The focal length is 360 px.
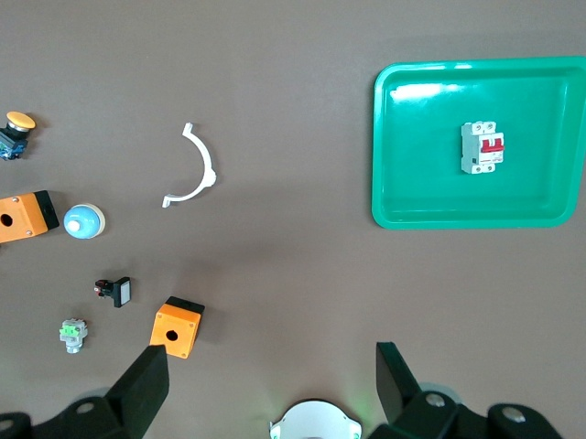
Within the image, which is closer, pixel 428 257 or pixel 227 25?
pixel 227 25

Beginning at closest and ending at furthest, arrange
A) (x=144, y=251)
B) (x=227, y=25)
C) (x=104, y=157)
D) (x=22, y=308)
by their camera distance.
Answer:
(x=227, y=25) < (x=104, y=157) < (x=144, y=251) < (x=22, y=308)

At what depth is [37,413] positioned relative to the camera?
77.2 centimetres

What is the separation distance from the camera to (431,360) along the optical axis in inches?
27.23

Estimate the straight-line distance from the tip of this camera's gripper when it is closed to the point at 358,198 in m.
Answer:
0.48

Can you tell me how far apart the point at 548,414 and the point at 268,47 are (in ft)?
2.89

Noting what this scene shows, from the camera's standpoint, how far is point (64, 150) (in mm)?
621

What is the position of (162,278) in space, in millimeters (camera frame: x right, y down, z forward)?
(-254, 110, 675)

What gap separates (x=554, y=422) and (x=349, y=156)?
2.246 ft

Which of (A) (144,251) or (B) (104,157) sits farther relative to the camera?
(A) (144,251)

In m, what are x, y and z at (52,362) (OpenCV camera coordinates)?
(-0.509, 0.298, 0.737)

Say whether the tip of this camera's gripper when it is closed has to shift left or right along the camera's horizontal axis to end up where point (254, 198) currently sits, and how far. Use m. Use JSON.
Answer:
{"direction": "left", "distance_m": 0.062}

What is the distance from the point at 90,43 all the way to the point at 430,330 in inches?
30.89

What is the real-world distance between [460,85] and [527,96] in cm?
11.0

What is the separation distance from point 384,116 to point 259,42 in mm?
232

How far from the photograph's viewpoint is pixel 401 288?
0.66m

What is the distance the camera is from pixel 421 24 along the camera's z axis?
545 mm

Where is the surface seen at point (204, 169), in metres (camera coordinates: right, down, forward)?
(-0.158, -0.090, 0.618)

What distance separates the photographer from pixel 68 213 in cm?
61.8

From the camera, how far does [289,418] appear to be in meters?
0.71

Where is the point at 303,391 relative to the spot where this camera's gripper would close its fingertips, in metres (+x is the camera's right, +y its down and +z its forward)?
(0.028, 0.292, 0.560)

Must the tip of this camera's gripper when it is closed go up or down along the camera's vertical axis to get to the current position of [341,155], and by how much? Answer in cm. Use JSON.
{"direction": "up", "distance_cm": 17.1}

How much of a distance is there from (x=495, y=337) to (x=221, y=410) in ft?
1.89

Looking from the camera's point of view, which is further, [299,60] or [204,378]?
[204,378]

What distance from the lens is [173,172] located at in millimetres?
622

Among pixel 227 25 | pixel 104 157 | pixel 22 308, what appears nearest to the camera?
pixel 227 25

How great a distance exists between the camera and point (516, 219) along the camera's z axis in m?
0.59
